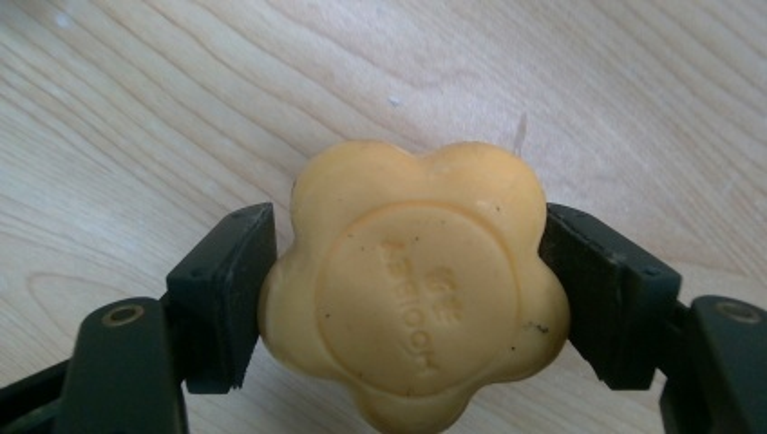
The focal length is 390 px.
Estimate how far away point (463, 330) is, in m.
0.06
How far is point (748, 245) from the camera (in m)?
0.12
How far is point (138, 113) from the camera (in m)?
0.12
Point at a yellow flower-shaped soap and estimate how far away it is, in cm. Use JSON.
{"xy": [413, 304], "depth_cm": 6.4}
